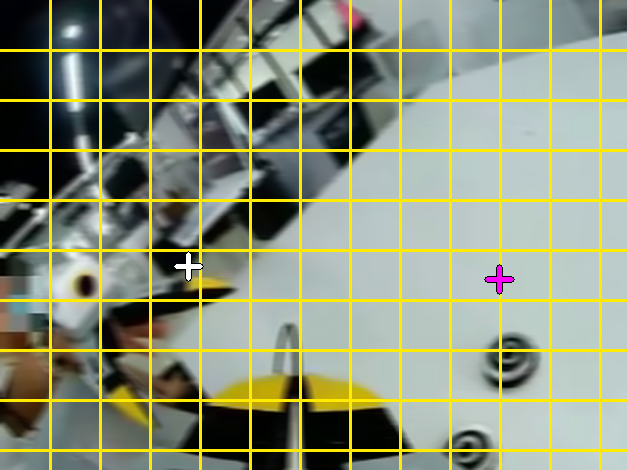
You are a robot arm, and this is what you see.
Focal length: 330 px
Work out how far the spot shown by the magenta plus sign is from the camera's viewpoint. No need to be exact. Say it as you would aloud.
twenty-nine centimetres
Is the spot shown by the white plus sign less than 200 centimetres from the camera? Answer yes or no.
no
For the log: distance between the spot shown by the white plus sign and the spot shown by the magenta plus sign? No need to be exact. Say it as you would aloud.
four hundred four centimetres
